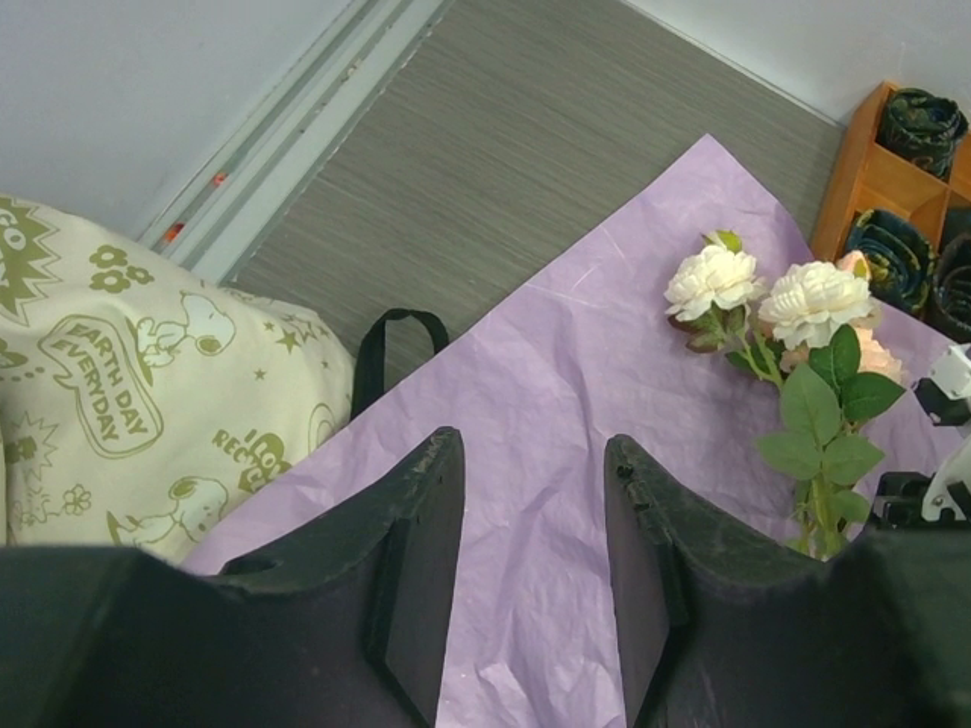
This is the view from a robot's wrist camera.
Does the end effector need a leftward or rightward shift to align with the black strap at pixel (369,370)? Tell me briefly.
It's left for the black strap at pixel (369,370).
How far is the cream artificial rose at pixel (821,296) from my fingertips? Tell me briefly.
I estimate 0.343 metres.
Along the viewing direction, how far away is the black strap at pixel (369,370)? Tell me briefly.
0.411 metres.
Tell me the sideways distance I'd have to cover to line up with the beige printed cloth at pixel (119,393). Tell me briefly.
Just about 0.197 metres to the left.
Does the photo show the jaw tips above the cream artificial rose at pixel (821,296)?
No.
